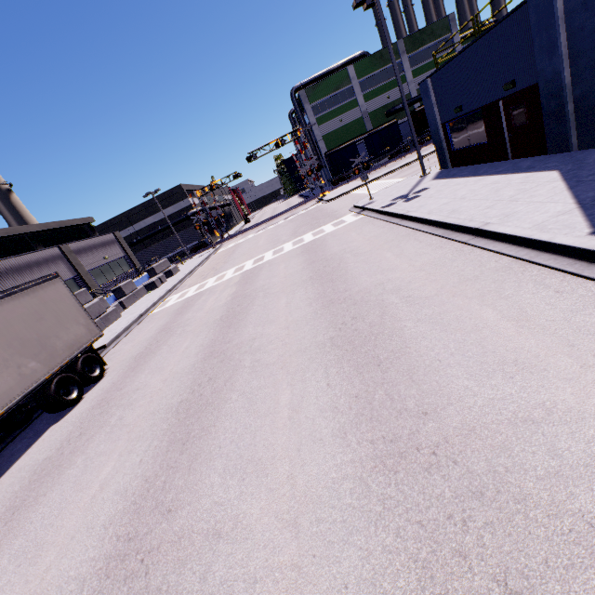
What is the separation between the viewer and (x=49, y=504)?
550 cm

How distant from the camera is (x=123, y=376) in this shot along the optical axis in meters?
10.2

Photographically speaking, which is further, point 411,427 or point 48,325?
point 48,325

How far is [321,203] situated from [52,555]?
36.0 metres

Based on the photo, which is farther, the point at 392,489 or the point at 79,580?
the point at 79,580

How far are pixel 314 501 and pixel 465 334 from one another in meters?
3.35

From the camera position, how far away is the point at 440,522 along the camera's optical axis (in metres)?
2.71

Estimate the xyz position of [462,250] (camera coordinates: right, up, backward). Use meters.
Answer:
(4.20, 1.19, -7.57)

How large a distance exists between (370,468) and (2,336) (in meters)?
10.4

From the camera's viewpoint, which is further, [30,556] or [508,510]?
[30,556]

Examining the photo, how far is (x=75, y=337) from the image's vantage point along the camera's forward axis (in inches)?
417

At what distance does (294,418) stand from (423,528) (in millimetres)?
2353

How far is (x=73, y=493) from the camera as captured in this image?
5.48 m

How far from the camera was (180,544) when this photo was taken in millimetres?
3635

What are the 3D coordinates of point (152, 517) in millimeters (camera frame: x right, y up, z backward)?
(-2037, -3098, -4191)

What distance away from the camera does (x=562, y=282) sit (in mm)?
4891

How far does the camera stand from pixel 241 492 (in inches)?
155

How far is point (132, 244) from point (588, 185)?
56821mm

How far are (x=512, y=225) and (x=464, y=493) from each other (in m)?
6.46

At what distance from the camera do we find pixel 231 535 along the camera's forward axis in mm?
3449

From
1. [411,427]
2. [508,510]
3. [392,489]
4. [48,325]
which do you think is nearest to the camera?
[508,510]

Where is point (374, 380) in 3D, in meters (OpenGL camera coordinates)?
(1.22, -1.32, -4.73)

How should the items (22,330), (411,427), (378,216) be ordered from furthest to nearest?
(378,216), (22,330), (411,427)
